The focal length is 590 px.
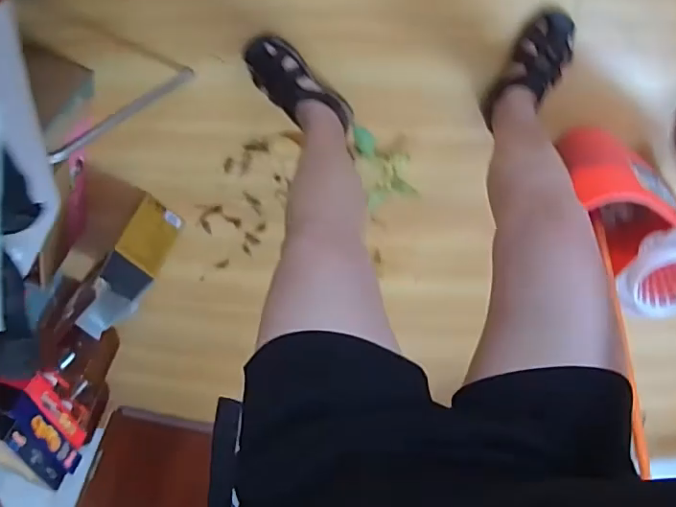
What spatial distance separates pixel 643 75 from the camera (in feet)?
3.40

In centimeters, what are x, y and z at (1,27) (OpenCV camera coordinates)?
(-46.9, -27.8, 67.1)

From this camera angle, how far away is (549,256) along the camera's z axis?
0.63 m

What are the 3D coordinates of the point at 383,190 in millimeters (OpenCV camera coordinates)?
(103, -142, 1320)

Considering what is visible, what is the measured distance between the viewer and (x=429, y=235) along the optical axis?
4.571 ft

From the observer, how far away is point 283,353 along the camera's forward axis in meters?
0.66

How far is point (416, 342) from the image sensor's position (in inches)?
65.94

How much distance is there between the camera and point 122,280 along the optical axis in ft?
4.59

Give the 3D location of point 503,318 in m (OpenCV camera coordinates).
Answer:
(0.187, 0.078, 0.663)

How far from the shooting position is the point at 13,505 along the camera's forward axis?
162.6 centimetres

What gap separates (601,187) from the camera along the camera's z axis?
3.292 feet

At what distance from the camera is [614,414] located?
0.53m
